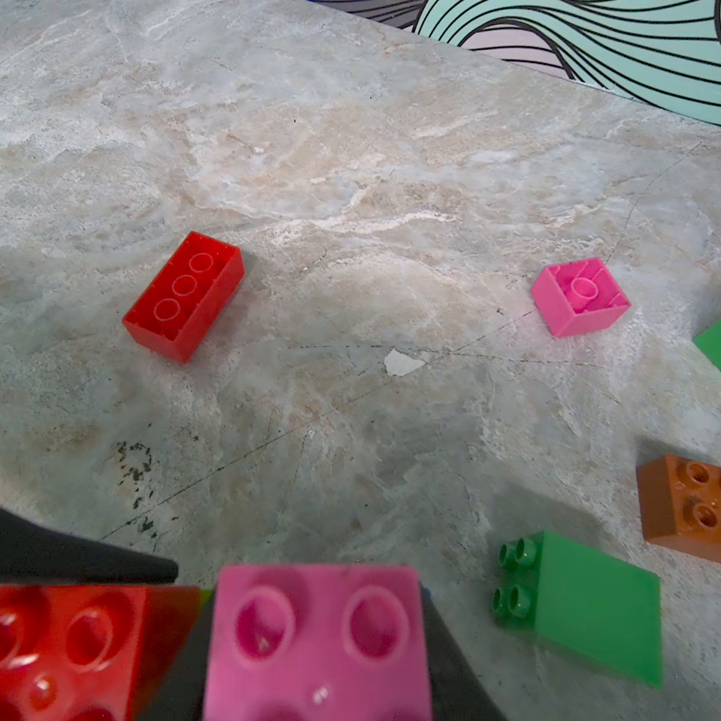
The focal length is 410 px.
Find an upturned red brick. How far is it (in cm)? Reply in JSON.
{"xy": [184, 296], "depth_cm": 20.5}
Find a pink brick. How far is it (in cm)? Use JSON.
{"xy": [318, 643], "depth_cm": 5.5}
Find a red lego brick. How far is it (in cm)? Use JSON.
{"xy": [71, 649], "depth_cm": 7.0}
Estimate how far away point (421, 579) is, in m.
0.17
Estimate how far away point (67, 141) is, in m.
0.30
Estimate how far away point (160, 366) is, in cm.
20.8
